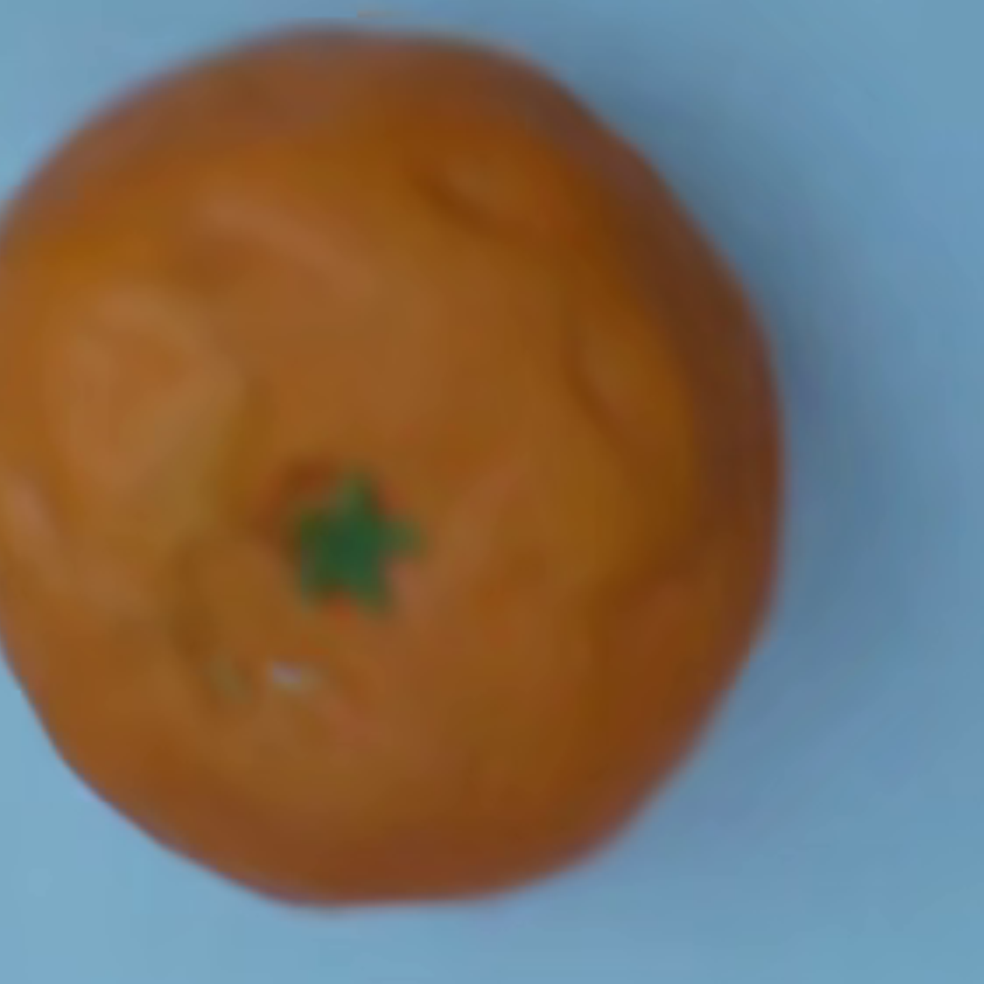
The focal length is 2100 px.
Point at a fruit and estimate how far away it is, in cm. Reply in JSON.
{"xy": [365, 432], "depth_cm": 15.6}
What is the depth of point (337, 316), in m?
0.156
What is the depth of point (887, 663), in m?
0.214
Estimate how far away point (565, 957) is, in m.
0.221
